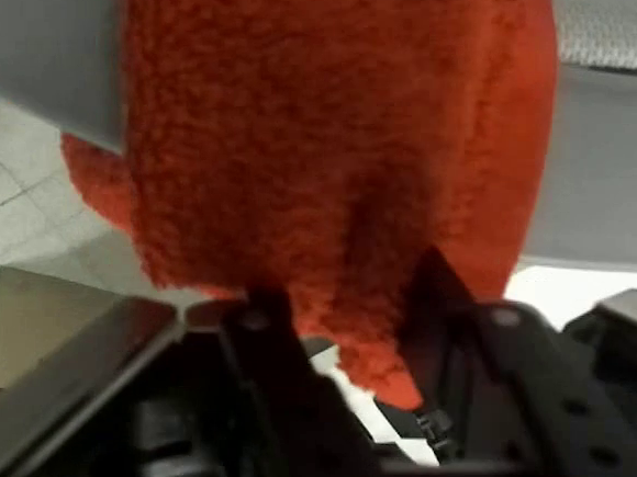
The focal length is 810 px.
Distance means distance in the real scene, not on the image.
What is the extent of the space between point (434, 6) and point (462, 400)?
0.219 feet

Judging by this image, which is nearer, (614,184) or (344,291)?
(344,291)

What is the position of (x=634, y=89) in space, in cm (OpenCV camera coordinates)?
(7.3, -3.5, 20.0)

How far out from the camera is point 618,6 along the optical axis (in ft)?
0.66

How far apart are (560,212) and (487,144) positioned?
44 mm

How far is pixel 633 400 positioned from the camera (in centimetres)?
12.3

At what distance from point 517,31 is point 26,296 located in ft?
3.98

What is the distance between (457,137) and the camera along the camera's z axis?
0.15m

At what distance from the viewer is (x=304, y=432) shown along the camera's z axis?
0.327 feet

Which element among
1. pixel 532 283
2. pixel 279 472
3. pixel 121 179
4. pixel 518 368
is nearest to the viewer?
pixel 279 472

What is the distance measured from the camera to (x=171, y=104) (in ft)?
0.43

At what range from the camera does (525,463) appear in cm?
10.1

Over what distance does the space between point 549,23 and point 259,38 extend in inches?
2.38

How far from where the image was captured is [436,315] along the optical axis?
13.7 cm

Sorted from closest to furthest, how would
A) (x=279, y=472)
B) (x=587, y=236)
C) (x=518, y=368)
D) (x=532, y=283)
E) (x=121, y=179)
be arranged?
(x=279, y=472) < (x=518, y=368) < (x=121, y=179) < (x=587, y=236) < (x=532, y=283)

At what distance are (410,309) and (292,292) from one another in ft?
0.07

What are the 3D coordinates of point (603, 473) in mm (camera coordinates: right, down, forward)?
(31, 26, 98)

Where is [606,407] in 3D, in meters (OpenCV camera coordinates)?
(0.036, 0.021, 0.109)

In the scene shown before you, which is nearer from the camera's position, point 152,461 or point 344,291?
point 152,461

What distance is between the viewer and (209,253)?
0.461 ft

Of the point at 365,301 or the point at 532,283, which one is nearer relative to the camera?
the point at 365,301

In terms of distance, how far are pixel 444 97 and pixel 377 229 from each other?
2.6cm

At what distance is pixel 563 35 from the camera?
0.625 ft
